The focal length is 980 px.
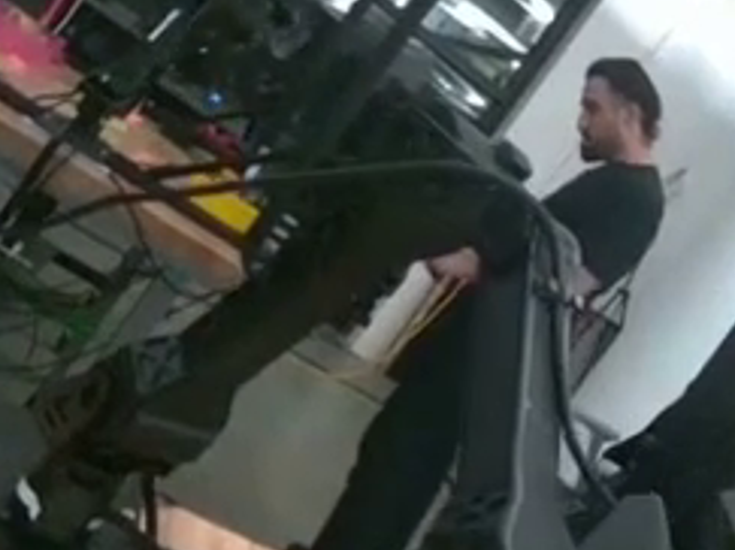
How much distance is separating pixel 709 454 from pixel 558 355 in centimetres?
31.2

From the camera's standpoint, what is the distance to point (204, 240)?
6.233 ft

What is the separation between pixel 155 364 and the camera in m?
0.657

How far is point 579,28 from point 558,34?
0.112m

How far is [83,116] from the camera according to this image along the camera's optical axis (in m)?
1.990

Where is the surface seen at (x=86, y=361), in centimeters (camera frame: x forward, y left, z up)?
(69.8, 17.7, -5.8)

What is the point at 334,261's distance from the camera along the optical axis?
1.932ft

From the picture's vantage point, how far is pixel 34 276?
10.125 ft

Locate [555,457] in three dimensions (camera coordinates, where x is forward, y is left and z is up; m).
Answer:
(0.460, -0.089, -0.087)

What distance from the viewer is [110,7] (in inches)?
122.81

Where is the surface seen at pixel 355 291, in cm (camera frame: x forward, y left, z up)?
(59.8, 0.4, -1.1)

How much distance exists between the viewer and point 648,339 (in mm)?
4537

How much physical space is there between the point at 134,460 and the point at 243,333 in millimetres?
121

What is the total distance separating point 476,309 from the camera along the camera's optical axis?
49.6 centimetres

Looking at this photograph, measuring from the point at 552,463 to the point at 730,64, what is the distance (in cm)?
453.9

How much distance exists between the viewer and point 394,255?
574 mm

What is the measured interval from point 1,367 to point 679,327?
295.4 centimetres
